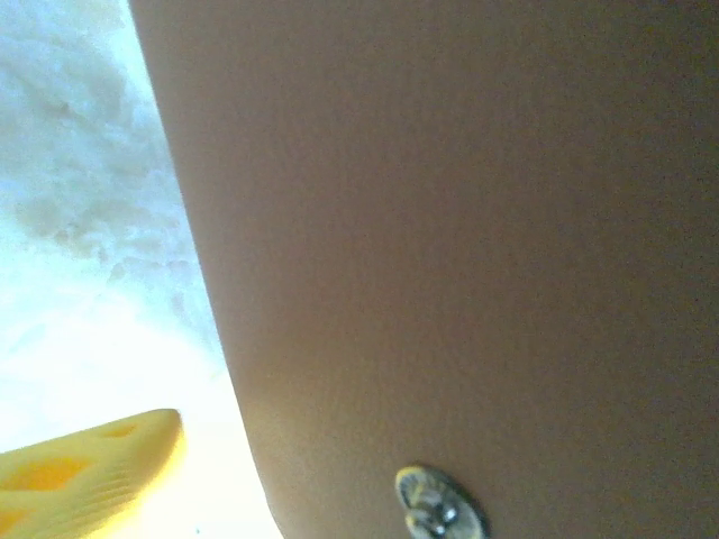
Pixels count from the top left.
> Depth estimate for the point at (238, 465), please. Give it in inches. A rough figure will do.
The point at (238, 465) sits about 11 in away.
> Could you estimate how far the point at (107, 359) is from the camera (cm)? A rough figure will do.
It's roughly 24 cm from the lens.
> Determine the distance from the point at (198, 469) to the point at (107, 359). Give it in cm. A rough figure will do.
About 8 cm.
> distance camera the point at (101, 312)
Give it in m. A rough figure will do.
Looks like 0.25 m.
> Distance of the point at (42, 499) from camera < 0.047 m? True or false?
False.
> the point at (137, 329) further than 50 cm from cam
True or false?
False.
